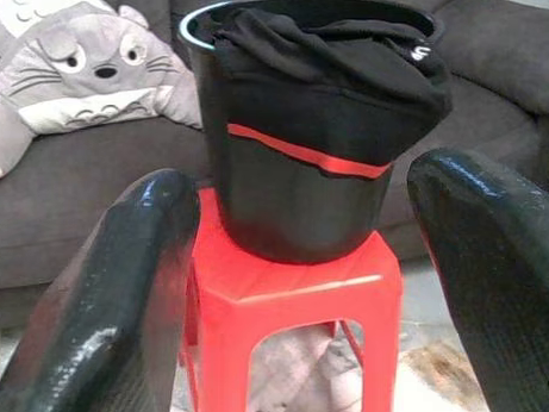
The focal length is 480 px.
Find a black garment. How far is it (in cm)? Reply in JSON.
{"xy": [353, 89], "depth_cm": 43.3}
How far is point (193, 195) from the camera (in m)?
0.098
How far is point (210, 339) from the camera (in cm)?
62.5
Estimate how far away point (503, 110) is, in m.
1.013
